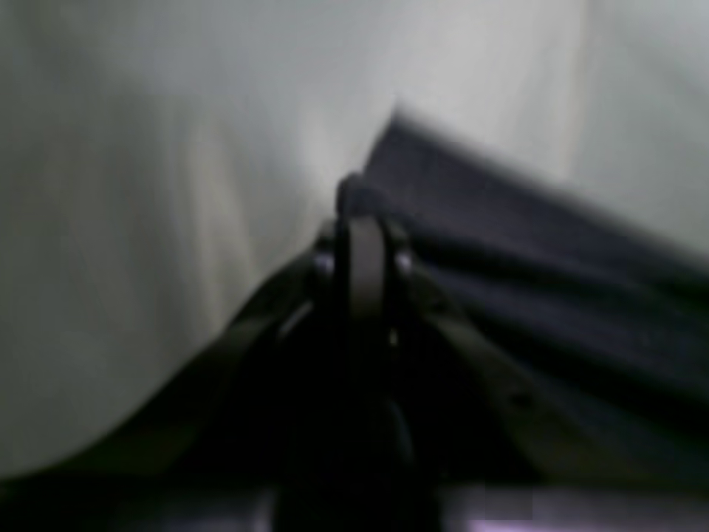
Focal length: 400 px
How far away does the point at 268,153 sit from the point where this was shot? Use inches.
7.8 inches
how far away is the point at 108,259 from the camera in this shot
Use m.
0.176 meters
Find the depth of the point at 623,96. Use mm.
241 millimeters
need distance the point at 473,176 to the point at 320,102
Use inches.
3.5 inches
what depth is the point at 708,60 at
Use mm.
259 millimeters
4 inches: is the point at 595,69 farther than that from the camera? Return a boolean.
True
